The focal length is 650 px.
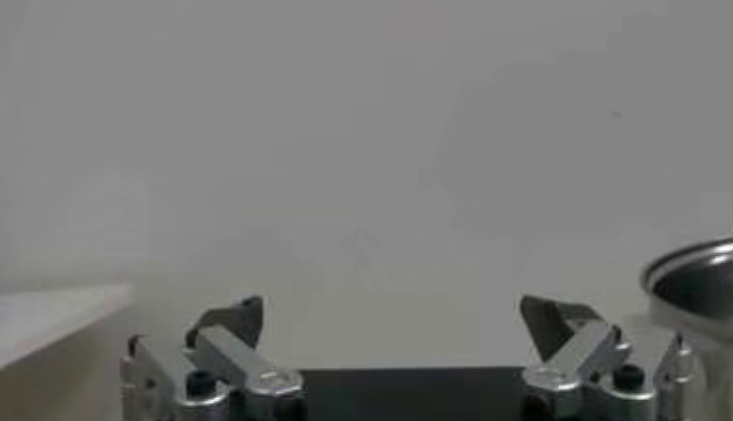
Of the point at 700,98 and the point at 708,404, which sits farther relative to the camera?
the point at 700,98

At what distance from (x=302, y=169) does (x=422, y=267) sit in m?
0.16

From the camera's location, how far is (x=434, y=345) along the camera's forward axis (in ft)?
2.27

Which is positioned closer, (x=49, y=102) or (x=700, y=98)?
(x=700, y=98)

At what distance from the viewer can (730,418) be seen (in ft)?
1.06

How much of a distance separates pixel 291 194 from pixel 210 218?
95 mm

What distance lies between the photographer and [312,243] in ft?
2.28

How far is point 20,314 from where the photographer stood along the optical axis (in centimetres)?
61.3

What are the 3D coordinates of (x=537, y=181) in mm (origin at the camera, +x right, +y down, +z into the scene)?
(173, -30, 652)

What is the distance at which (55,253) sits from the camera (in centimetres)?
73.9

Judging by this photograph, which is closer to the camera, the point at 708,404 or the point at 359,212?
the point at 708,404

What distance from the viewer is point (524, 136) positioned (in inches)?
25.51

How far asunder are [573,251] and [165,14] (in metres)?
0.50

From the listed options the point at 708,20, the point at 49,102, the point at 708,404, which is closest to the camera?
the point at 708,404

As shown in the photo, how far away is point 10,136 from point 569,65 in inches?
24.51

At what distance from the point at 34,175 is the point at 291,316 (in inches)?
13.28

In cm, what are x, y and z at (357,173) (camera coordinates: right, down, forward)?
(-0.9, -4.0, 67.7)

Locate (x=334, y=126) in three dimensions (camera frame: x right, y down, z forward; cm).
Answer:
(-3.4, -8.9, 67.4)

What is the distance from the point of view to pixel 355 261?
2.264 feet

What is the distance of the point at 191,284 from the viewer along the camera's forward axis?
720 millimetres

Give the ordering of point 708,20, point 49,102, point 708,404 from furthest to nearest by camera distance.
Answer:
point 49,102 → point 708,20 → point 708,404

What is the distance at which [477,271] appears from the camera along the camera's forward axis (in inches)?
26.53

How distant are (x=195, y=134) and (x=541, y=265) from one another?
15.45 inches
